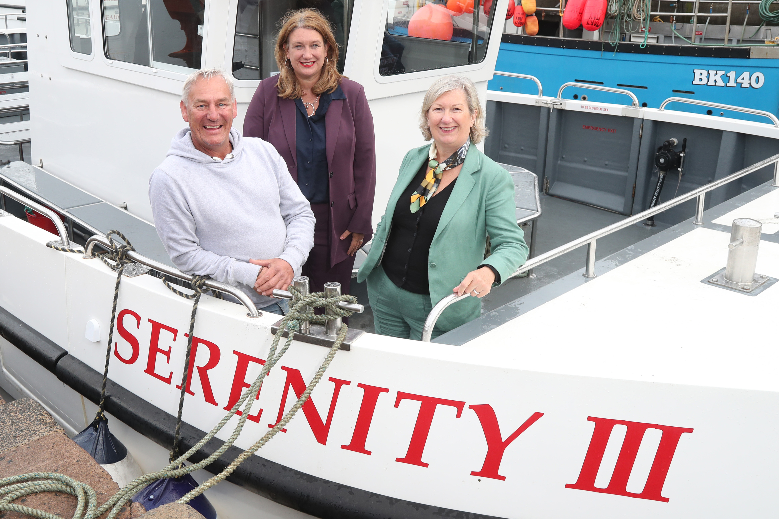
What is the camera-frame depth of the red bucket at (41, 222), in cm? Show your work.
Opposite edges: (24, 206), (58, 234)
True size across the view ≈ 29.2 cm
Size in the image = √((58 − 24)² + (234 − 206)²) = 44 px
Focal length ≈ 730 px
Depth = focal length × true size ÷ size in the image = 730 × 29.2 ÷ 44 = 484.5 cm
